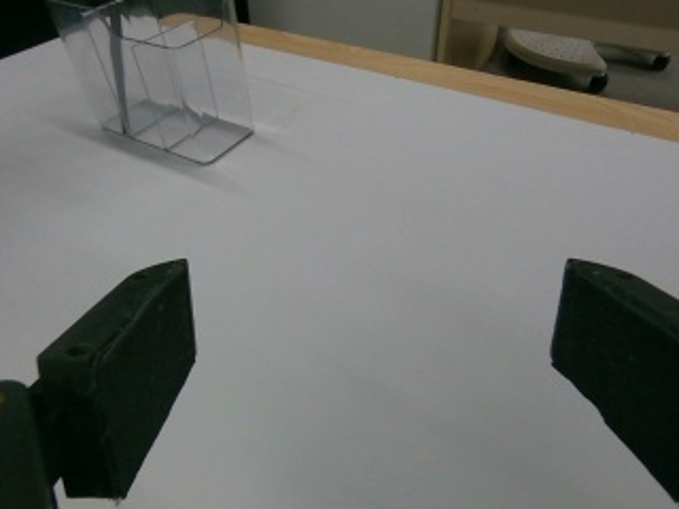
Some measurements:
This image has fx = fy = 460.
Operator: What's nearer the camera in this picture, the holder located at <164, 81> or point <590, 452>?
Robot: point <590, 452>
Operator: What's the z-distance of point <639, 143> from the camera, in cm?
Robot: 34.1cm
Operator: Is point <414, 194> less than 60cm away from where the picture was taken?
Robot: yes
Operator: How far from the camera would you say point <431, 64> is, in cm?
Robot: 49.4cm
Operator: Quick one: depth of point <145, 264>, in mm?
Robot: 265mm
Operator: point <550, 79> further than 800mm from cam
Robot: yes
